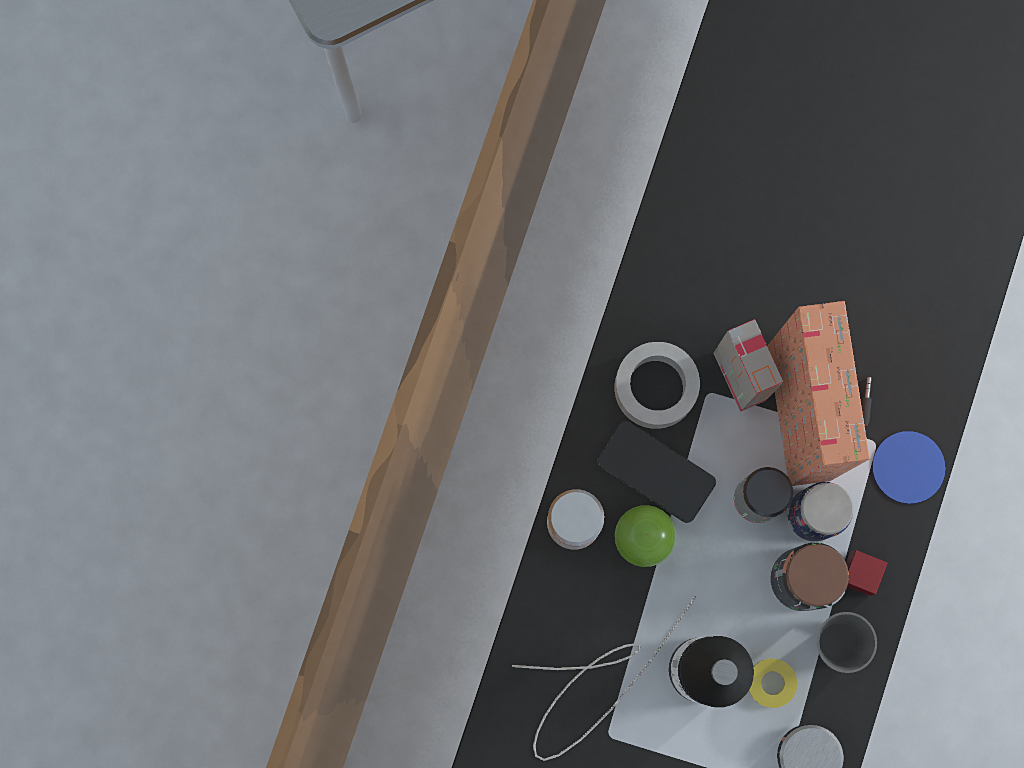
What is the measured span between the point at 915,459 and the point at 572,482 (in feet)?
1.551

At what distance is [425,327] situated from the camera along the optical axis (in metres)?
2.386

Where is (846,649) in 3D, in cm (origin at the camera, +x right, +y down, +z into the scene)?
(45.4, 36.0, 259.9)

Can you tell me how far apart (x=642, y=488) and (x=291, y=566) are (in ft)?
3.060

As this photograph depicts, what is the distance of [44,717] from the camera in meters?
3.313

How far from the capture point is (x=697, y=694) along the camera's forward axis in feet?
7.730

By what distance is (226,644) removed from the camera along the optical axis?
332.9 centimetres

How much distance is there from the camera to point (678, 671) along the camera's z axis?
7.993 feet

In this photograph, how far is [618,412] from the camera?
2649 millimetres

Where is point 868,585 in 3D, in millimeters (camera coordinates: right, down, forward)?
(478, 270, 2569)

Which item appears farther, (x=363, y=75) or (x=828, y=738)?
(x=363, y=75)

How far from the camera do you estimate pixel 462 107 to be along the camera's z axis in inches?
136.25

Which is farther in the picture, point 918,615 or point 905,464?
point 918,615

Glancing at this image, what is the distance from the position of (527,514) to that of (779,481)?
0.911m

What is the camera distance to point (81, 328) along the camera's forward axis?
11.180 feet

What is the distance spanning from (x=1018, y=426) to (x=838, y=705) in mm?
973

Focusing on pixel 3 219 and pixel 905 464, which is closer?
pixel 905 464
